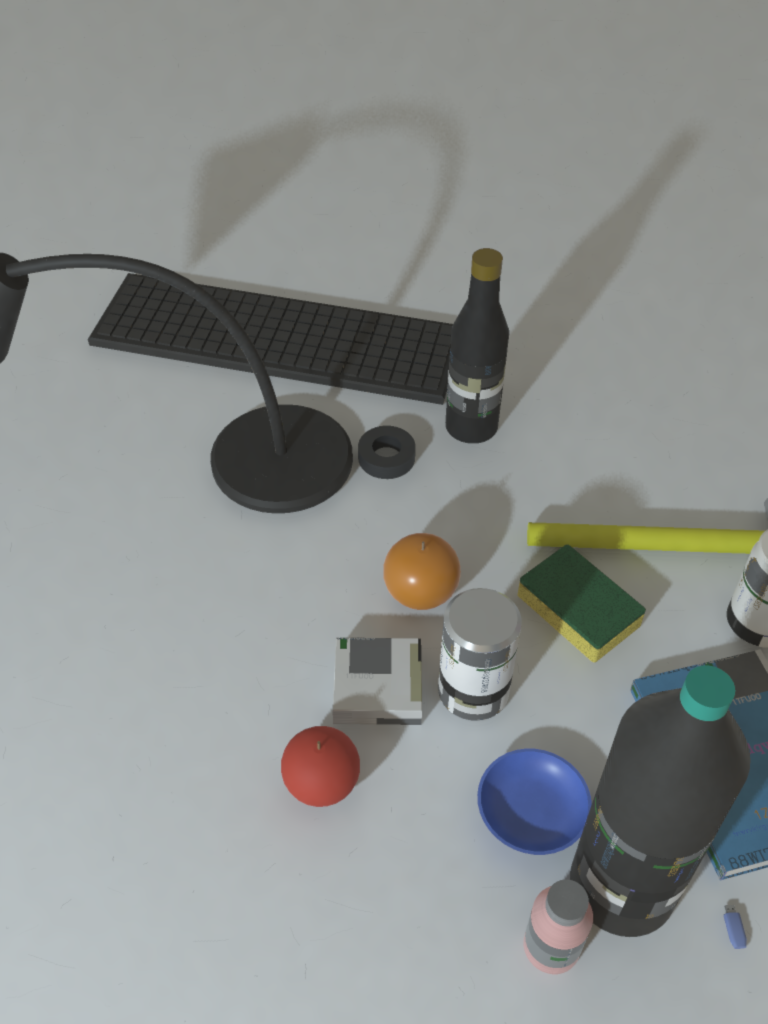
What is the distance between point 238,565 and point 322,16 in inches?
45.87

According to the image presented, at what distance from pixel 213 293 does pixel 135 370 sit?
0.488 ft

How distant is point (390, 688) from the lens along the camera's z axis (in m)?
1.005

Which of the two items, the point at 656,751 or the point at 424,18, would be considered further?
the point at 424,18

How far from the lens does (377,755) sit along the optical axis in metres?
0.990

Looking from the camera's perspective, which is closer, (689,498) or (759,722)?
(759,722)

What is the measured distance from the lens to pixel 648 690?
3.323 ft

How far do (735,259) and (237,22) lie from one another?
95.0 cm

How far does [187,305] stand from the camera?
1361 mm

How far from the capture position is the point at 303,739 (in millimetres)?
934

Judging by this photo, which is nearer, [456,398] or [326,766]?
[326,766]

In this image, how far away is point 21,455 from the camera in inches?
48.08

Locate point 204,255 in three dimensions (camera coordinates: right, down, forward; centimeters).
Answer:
(-23.5, -33.6, 145.2)

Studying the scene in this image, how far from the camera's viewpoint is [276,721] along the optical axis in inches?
39.81

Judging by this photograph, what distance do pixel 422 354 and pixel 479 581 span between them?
0.323 m

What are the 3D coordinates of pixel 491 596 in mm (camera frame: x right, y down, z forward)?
(92, 73, 953)

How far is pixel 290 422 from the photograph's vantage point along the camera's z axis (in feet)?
4.040
